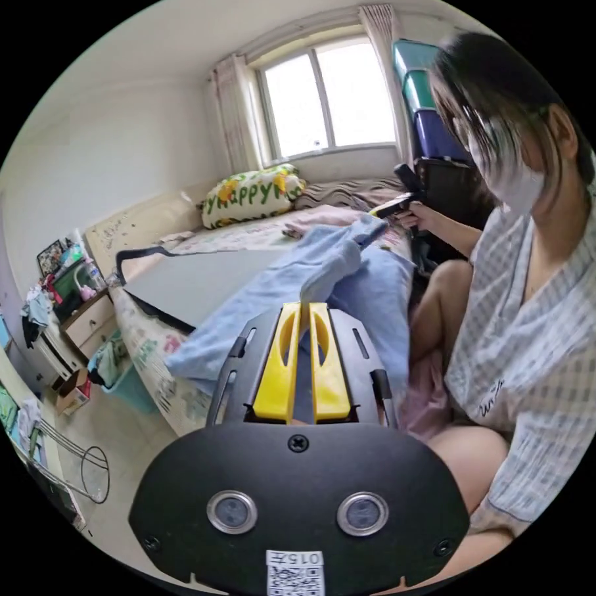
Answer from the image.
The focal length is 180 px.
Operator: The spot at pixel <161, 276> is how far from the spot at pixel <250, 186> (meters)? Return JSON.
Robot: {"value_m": 1.26}
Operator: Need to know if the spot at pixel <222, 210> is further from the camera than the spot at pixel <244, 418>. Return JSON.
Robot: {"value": true}
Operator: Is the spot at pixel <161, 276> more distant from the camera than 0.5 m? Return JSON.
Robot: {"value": true}
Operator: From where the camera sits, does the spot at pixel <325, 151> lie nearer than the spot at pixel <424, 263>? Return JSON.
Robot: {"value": false}
